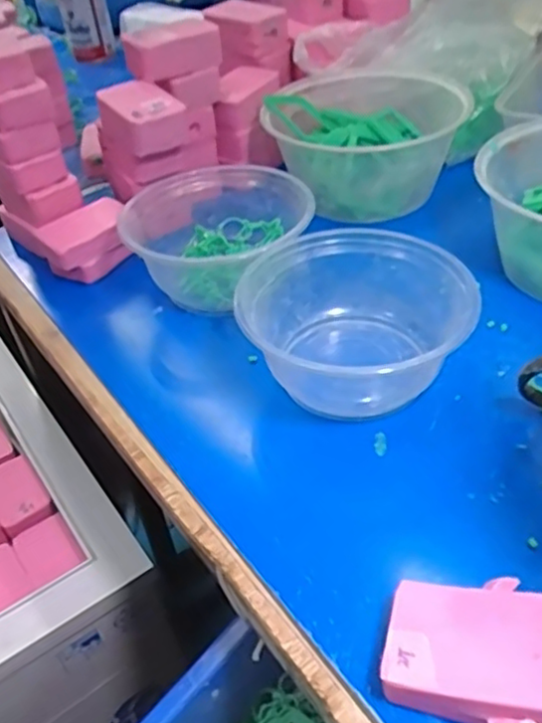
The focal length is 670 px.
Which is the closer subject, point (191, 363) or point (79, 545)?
point (191, 363)

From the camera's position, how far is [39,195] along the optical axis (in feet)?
1.728

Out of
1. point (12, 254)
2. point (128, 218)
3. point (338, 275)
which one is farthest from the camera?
point (12, 254)

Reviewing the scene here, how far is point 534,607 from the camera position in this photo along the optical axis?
26.6 cm

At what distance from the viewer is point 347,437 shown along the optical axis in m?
0.380

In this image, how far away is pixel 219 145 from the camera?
578 mm

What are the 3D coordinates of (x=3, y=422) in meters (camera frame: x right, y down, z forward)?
(-0.264, 0.060, 0.652)

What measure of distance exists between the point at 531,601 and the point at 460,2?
0.563 m

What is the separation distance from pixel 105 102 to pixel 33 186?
0.087 meters

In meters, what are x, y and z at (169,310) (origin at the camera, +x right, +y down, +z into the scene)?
(-0.074, -0.037, 0.484)

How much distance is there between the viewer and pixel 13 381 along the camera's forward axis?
70.0 centimetres

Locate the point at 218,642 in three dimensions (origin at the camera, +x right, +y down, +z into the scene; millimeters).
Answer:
(-29, 153, 362)

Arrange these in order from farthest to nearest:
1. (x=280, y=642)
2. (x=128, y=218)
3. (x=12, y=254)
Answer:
(x=12, y=254) > (x=128, y=218) > (x=280, y=642)

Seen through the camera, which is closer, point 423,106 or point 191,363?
point 191,363

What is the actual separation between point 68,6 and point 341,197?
0.599 metres

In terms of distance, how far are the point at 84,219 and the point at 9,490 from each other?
0.250 metres

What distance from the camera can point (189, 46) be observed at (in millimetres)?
525

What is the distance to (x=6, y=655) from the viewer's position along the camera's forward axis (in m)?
0.455

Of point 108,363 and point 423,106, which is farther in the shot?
point 423,106

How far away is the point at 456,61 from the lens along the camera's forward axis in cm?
58.3

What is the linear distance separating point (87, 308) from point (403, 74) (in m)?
0.344

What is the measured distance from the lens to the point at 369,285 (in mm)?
442

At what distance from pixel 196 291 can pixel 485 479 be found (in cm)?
23.0
